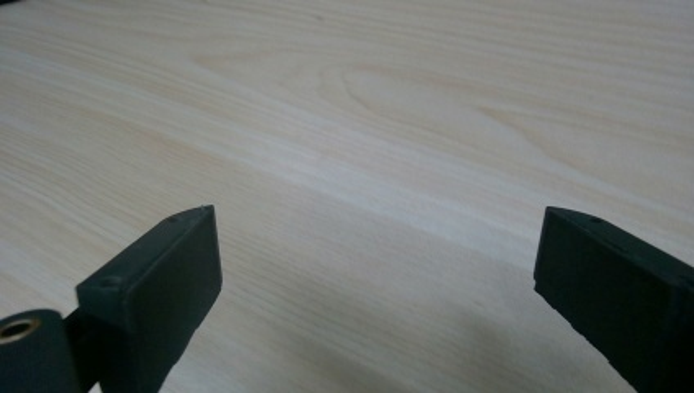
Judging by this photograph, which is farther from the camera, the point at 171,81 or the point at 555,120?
the point at 171,81

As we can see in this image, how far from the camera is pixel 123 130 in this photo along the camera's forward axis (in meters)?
0.176

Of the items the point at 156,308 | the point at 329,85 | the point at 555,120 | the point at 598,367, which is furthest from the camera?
the point at 329,85

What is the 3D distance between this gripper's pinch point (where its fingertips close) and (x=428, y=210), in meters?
0.035

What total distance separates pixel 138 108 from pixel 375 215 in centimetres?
13.8

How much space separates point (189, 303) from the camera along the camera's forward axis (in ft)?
0.241

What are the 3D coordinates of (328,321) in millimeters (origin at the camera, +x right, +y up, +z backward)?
(-6, -42, -119)

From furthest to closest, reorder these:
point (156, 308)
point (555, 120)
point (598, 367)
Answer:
1. point (555, 120)
2. point (598, 367)
3. point (156, 308)

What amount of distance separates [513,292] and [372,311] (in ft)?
0.157

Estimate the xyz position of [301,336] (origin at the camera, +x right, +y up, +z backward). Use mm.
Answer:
(-15, -46, -117)

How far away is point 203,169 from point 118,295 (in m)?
0.111

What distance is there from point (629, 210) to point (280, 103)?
6.07 inches

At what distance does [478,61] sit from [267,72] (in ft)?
0.363

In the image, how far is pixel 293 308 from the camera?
12.3 cm

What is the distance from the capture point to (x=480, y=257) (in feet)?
0.416

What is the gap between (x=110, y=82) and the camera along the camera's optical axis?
197 millimetres

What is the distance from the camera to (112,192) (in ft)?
0.511

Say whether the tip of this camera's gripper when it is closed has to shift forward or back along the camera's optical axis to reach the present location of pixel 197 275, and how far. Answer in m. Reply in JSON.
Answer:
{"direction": "back", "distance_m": 0.036}

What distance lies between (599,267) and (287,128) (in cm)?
13.3

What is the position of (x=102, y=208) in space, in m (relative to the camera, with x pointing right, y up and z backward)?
(-0.105, -0.006, -0.152)

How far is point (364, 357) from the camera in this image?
0.112 meters

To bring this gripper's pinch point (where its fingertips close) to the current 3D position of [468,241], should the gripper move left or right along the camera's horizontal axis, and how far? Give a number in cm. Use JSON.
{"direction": "right", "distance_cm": 3.6}

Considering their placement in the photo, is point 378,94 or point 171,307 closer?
point 171,307

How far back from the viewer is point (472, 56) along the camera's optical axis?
18.4 centimetres

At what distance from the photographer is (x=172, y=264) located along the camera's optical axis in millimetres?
68

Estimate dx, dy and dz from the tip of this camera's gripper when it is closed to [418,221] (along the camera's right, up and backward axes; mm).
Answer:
(19, -3, -24)

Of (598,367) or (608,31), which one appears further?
(608,31)
